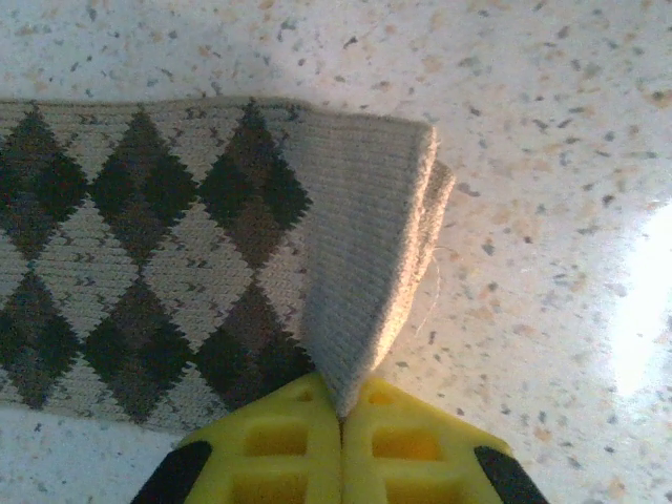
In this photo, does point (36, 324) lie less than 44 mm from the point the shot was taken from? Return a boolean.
False
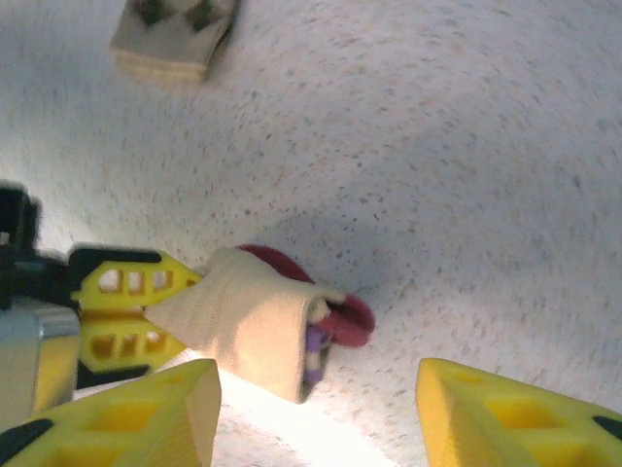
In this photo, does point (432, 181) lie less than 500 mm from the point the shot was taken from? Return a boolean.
True
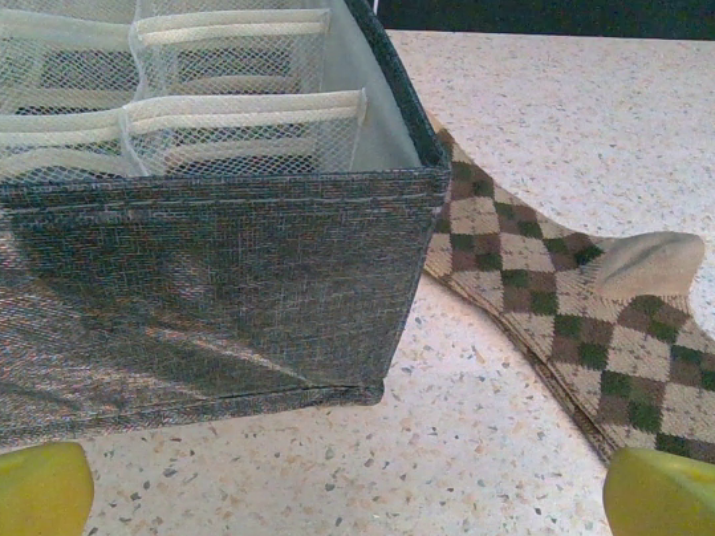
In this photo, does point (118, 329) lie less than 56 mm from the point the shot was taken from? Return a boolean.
False
